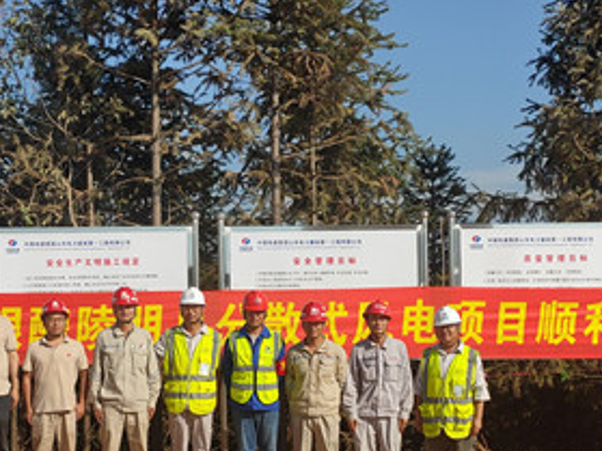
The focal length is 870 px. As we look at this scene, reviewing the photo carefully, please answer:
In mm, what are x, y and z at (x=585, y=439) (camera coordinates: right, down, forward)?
(4033, 3073, 12840)

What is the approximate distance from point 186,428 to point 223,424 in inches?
55.5

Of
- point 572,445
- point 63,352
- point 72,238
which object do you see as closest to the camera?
point 63,352

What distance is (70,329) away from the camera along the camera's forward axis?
27.0 ft

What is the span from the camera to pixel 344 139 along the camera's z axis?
1877 cm

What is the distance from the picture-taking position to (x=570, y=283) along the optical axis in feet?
30.5

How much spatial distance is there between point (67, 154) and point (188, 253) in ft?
36.3

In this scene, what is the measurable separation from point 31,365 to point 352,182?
40.7 ft

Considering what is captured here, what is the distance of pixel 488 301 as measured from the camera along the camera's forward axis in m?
9.05

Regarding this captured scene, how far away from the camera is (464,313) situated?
8.98 m

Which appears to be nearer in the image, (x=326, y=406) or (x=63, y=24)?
(x=326, y=406)

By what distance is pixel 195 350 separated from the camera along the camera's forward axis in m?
7.33

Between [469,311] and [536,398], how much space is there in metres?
4.52

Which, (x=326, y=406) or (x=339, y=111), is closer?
(x=326, y=406)

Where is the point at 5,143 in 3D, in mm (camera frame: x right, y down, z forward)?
(-6878, -1949, 19825)

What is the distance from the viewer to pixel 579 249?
30.7ft

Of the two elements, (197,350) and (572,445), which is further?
(572,445)

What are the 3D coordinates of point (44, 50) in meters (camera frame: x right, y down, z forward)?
(-5.93, -4.05, 19.97)

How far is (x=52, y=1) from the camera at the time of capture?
68.0ft

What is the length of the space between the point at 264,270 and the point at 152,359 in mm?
1812

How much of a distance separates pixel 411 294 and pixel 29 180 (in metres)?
12.4

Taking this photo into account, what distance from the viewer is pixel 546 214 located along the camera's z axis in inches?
720

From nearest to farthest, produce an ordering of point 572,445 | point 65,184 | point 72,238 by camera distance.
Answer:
point 72,238, point 572,445, point 65,184
